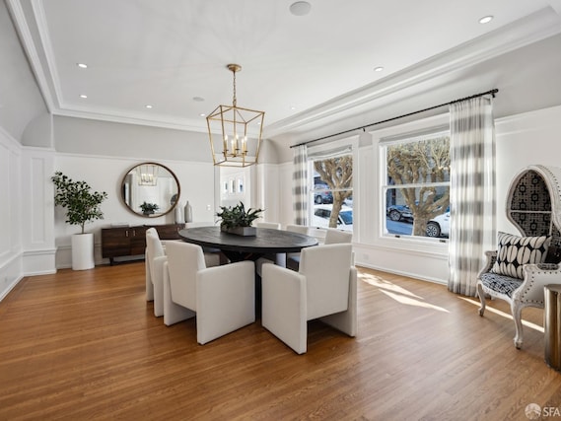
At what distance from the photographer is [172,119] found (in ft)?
19.8

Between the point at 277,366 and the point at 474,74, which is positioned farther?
the point at 474,74

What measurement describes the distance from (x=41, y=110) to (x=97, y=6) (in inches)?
125

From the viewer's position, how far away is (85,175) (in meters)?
5.50

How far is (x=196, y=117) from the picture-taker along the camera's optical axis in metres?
6.01

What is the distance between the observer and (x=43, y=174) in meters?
4.94

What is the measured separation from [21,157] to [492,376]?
6.43 meters

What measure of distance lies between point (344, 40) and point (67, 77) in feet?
11.9

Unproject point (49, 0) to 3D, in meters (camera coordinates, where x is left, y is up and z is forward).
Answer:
(1.91, 1.74, 2.46)

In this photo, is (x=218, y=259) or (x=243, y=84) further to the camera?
(x=243, y=84)

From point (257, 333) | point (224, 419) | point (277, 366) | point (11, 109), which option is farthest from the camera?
point (11, 109)

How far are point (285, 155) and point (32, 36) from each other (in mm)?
5052

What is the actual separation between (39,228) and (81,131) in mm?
1852

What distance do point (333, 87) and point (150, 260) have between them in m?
3.48

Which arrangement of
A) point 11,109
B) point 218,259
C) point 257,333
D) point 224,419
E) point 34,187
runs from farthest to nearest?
point 34,187 → point 11,109 → point 218,259 → point 257,333 → point 224,419

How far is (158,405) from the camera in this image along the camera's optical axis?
1728 millimetres

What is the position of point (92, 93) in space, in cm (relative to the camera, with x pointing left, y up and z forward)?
(290, 180, 459)

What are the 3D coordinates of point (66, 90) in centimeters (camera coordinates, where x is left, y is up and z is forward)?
(319, 179, 444)

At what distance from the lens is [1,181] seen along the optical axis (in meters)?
3.84

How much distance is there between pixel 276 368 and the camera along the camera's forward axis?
212 centimetres

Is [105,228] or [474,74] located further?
[105,228]

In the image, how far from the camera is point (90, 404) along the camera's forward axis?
5.68ft

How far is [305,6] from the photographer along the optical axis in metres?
2.60
